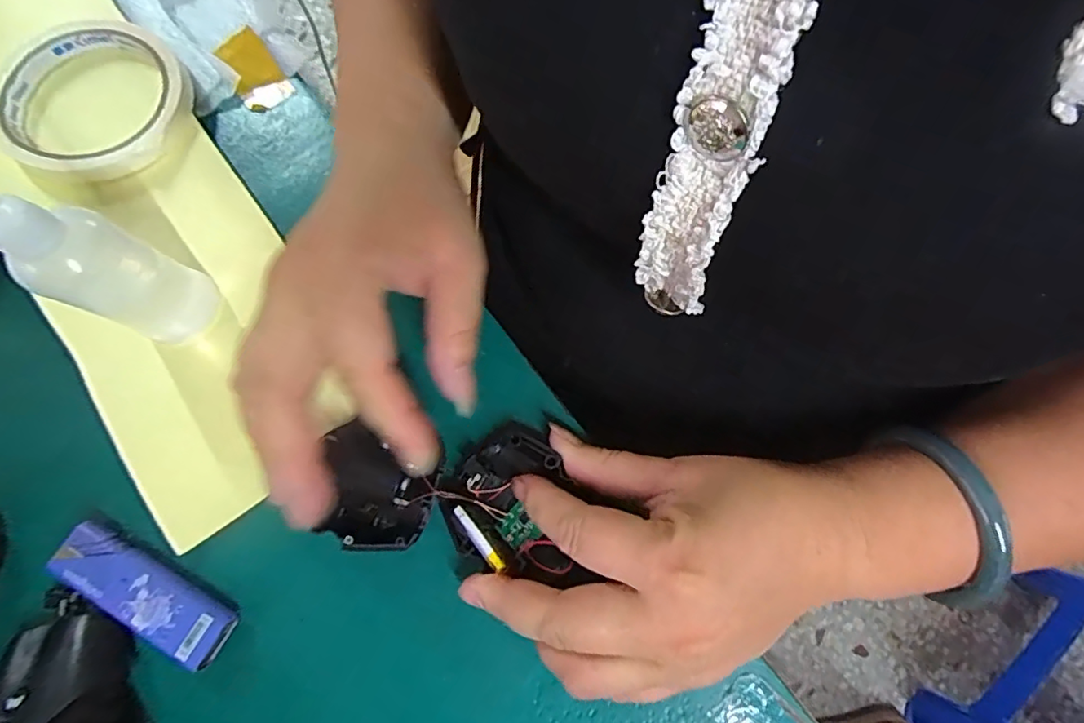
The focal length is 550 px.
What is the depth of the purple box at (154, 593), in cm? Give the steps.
Edge pixels: (66, 536), (224, 645)
Actual span ≈ 7.9 cm
Span in the image = √((224 - 66)² + (645 - 536)²) = 192 px
Distance from the camera = focal length × actual span / span in the image = 550 × 7.9 / 192 = 22.6 cm
